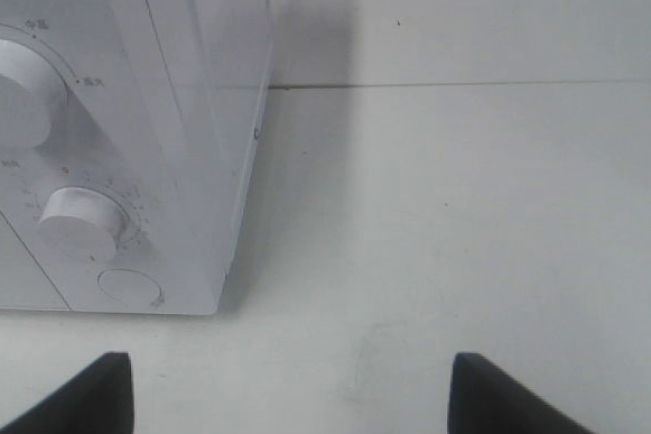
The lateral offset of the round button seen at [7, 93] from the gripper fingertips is 0.098 meters left.
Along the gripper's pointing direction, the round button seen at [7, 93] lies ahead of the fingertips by 0.105 meters.
